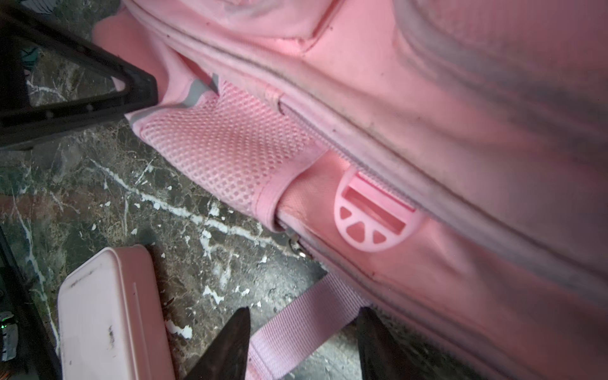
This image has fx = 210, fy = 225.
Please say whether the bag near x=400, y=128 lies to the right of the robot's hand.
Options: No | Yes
Yes
